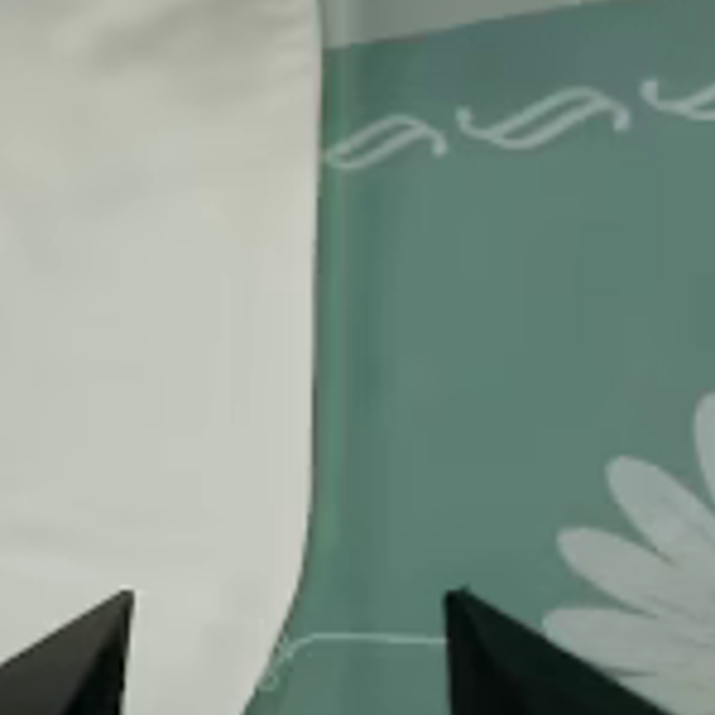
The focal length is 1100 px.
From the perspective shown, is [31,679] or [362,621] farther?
[362,621]

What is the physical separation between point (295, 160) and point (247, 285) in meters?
0.033

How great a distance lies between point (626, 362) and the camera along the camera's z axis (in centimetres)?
23.7

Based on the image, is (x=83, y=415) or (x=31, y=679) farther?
(x=83, y=415)

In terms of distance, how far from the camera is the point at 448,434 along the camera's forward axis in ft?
0.847

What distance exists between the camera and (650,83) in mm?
216

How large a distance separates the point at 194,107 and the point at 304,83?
0.089 ft

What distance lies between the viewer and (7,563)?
0.321 meters

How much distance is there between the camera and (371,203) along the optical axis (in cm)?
24.3

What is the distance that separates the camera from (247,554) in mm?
289

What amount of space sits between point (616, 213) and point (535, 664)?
102 mm

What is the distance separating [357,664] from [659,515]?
0.305ft

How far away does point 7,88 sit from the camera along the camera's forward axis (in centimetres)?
26.0

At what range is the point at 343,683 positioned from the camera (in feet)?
0.975

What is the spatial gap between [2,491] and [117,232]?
9.3 cm

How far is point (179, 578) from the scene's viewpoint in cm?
29.9

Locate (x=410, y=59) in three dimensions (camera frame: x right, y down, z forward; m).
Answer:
(0.011, -0.061, 0.228)

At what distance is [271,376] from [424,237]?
0.174 ft

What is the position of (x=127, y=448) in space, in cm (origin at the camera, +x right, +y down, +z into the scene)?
(-6.1, 2.4, 28.8)

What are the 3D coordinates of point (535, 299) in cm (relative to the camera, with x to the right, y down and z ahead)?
(3.8, -1.2, 23.8)
